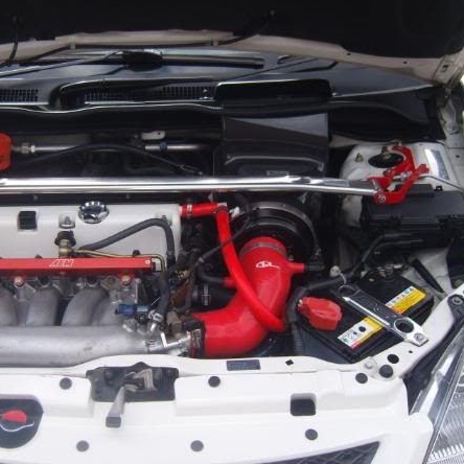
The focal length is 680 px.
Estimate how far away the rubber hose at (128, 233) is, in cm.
129.8
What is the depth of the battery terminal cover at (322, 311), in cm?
123.2
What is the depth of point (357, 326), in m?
1.26
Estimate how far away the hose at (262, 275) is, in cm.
132.8
